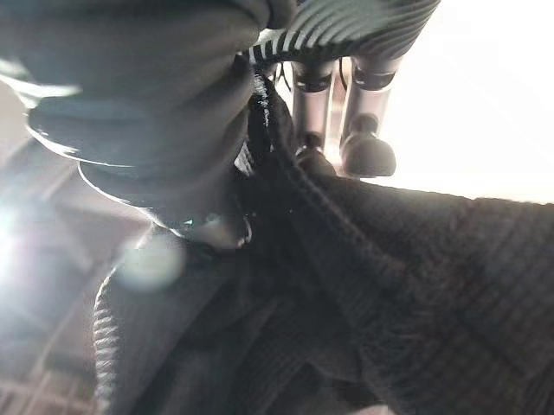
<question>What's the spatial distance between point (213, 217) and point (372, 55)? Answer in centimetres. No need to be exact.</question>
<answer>They're about 7 cm apart.</answer>
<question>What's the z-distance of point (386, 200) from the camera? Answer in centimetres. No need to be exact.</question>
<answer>Estimated at 7 cm.</answer>
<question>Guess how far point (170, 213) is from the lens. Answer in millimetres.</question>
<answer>It's about 66 mm away.</answer>
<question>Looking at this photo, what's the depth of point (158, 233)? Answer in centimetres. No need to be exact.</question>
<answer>Somewhere near 8 cm.</answer>
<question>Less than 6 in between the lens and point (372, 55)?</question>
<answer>Yes.</answer>
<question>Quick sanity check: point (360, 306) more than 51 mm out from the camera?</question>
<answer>Yes.</answer>
